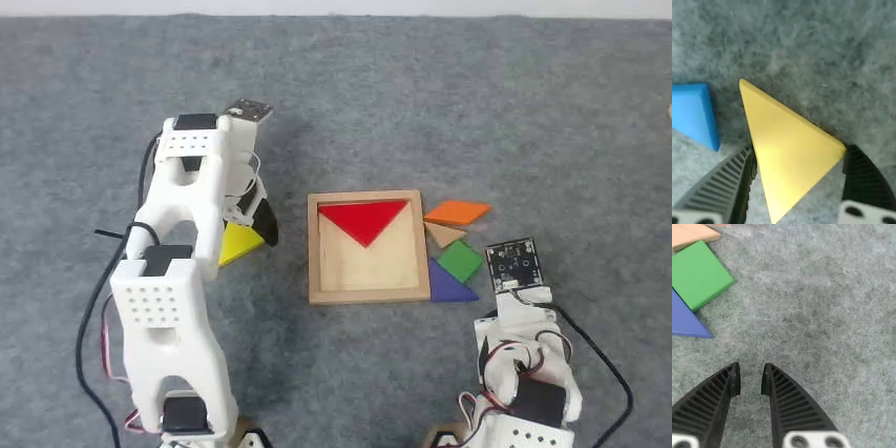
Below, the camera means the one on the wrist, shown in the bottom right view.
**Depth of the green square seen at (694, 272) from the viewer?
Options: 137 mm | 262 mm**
137 mm

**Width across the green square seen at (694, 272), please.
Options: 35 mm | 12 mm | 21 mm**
35 mm

